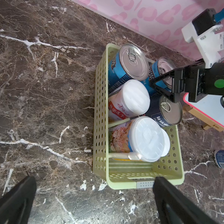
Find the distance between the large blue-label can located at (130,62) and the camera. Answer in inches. 10.7 inches.
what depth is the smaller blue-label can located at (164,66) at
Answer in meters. 0.337 meters.
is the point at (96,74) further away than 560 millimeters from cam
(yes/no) No.
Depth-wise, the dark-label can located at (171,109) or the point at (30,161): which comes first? The point at (30,161).
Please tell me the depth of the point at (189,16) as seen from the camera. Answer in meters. 0.515 meters.
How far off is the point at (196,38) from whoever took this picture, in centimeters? 24.4 centimeters.
